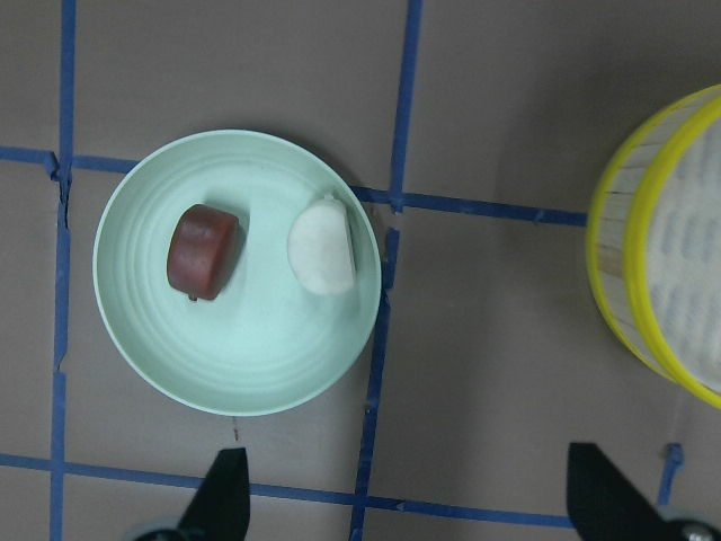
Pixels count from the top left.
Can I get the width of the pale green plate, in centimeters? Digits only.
19.9

